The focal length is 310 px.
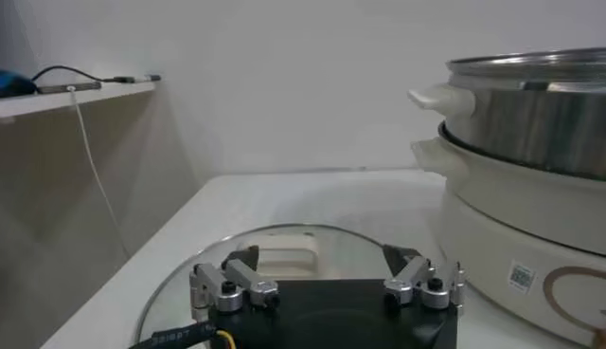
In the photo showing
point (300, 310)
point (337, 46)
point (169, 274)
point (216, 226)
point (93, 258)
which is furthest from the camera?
point (93, 258)

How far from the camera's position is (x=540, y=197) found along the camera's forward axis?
0.236 meters

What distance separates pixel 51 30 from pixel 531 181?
85.0 cm

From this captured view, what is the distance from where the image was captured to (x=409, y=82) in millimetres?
589

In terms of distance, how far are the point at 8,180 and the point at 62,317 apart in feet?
1.486

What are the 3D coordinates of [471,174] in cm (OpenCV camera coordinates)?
(15.2, -0.2, 28.6)

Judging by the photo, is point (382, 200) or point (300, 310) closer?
point (300, 310)

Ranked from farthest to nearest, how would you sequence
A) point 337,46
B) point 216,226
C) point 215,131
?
point 215,131 > point 337,46 > point 216,226

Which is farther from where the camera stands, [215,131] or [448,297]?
[215,131]

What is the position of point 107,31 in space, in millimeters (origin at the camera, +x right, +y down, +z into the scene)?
(-398, -291, 616)

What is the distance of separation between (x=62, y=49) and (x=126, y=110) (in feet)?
0.559

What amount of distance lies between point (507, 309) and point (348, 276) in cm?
15.3

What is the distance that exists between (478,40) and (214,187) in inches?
22.33

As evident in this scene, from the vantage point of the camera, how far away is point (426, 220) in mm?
455

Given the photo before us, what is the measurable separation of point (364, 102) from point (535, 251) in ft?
1.392

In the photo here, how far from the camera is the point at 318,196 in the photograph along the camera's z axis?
55.7 centimetres

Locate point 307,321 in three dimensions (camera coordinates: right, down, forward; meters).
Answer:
(0.001, 0.065, 0.139)

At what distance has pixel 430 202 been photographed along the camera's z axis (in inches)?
19.98

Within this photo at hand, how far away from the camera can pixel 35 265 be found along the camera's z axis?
2.859 feet

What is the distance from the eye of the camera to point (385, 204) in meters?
0.513

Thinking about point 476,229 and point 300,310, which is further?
point 476,229

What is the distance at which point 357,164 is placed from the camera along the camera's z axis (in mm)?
662

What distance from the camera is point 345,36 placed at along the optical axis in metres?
0.571
